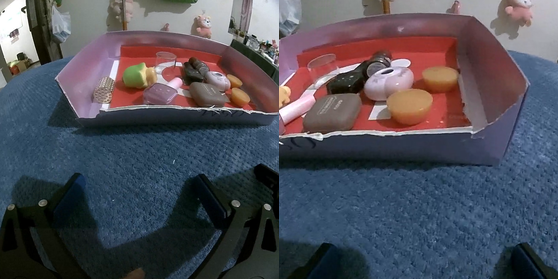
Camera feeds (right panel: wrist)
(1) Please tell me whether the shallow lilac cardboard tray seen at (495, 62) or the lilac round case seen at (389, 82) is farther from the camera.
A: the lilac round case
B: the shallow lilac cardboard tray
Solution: A
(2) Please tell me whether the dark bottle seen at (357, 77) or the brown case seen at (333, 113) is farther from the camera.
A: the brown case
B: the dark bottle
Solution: B
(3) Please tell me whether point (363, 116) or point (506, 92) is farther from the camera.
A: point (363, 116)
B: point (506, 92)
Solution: A
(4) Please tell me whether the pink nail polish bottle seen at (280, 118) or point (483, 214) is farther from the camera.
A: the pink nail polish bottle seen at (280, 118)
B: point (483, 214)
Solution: A
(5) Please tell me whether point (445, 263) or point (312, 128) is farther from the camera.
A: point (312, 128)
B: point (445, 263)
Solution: A
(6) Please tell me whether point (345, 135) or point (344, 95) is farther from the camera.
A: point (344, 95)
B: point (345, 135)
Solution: A
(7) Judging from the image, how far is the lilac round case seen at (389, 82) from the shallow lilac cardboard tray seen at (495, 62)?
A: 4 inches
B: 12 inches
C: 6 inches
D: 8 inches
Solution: A
